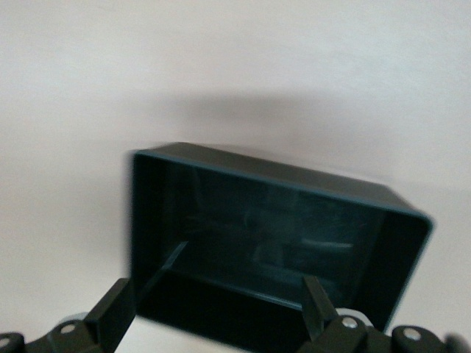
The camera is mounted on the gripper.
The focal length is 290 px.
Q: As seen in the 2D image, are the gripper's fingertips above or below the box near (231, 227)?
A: Below.
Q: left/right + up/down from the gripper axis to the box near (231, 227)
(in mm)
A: Right by 4 mm, down by 43 mm.
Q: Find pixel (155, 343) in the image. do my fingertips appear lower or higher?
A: Higher.
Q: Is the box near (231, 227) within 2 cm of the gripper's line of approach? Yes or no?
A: No.
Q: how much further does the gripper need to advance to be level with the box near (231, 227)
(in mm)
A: Approximately 250 mm.
